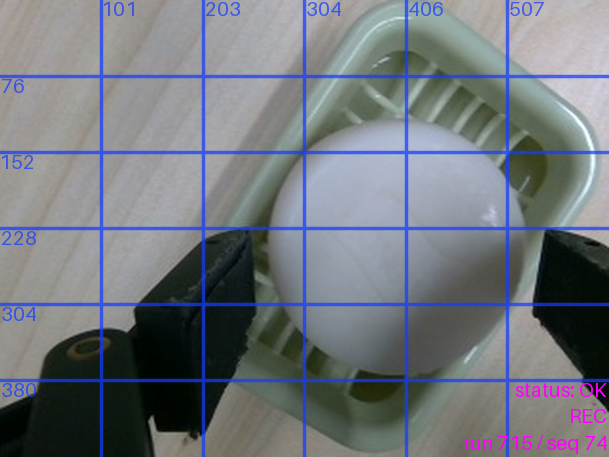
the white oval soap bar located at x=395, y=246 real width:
0.061 m
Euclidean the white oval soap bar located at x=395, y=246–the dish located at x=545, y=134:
0.064 m
